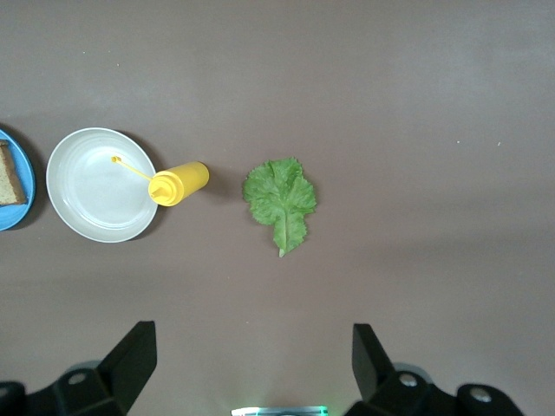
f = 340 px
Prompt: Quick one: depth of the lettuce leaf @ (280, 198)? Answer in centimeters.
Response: 56.5 cm

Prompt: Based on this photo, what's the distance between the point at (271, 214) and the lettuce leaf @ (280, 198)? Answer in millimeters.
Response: 31 mm

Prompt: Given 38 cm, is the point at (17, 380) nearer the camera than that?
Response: nope

